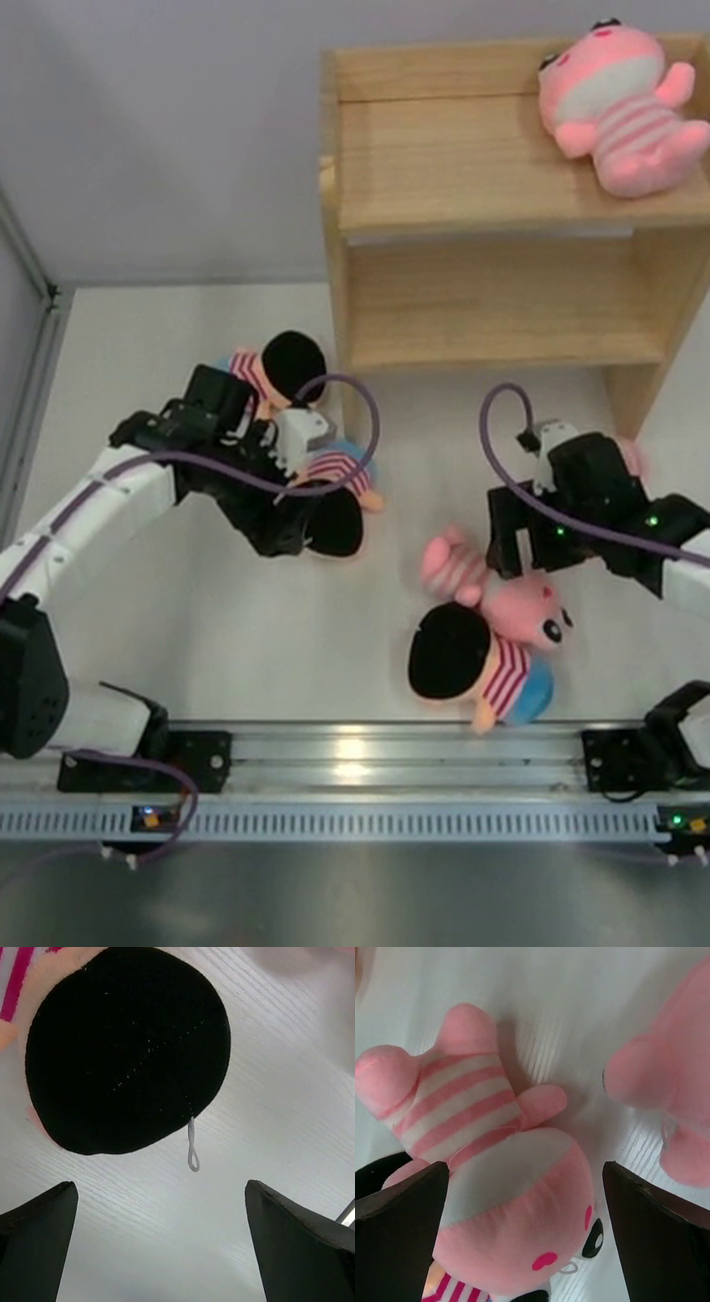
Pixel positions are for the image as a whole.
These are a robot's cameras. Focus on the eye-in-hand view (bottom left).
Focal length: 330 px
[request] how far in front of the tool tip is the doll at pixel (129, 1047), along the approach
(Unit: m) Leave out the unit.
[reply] 0.044
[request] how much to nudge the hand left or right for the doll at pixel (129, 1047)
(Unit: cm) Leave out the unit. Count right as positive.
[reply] -1.4
